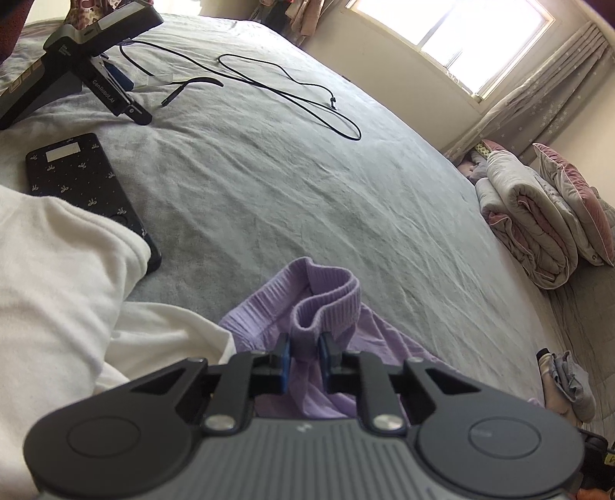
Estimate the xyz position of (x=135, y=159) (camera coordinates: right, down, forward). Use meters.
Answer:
(-0.151, -0.101, 0.212)

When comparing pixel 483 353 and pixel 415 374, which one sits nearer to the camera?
pixel 415 374

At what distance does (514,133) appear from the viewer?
1699 millimetres

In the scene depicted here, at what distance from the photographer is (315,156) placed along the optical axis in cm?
40.1

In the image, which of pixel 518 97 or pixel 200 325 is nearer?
pixel 200 325

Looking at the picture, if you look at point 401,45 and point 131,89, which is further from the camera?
point 401,45

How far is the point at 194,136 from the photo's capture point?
0.918 feet

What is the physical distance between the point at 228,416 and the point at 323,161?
397mm

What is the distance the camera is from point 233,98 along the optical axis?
0.389 metres

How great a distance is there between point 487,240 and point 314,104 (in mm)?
631

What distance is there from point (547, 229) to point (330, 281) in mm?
1108

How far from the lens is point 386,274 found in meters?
0.319

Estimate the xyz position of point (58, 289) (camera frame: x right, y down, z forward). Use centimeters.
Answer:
(-10.2, 0.7, 8.7)

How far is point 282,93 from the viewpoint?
1.729 ft

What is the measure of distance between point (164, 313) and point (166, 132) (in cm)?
21.8

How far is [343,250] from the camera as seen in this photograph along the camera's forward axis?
299mm

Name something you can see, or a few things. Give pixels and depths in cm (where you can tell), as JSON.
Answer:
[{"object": "black patterned case", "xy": [88, 185], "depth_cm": 16.8}, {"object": "purple pants", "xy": [327, 300]}, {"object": "grey bed", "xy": [292, 185], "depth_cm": 32.6}]

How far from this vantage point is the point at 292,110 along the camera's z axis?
0.486 meters
